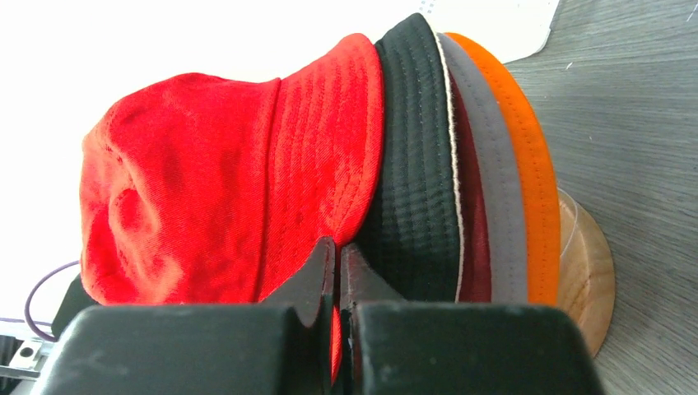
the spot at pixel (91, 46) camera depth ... 25.6 in
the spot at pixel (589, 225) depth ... 8.6 in
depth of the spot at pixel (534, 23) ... 13.2 in
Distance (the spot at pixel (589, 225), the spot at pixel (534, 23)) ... 8.7 in
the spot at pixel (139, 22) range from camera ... 25.4 in
